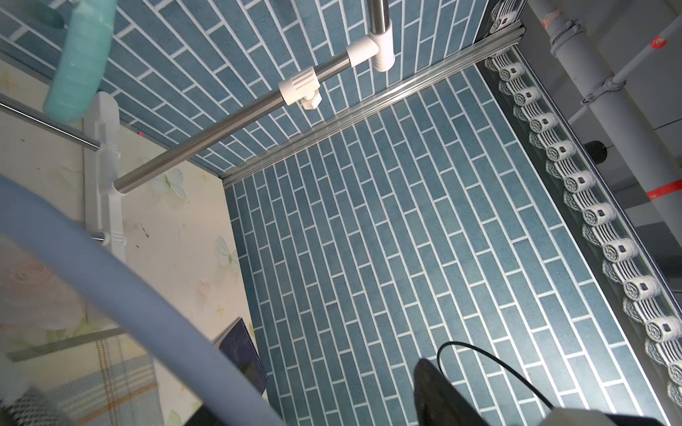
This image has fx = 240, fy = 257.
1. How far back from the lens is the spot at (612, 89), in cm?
160.1 cm.
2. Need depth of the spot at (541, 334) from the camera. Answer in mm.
535 mm.
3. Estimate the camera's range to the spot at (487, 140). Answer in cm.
62.5 cm.
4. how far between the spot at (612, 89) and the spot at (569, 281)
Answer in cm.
197.1 cm.
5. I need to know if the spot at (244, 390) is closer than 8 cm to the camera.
Yes.
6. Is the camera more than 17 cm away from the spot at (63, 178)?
Yes.
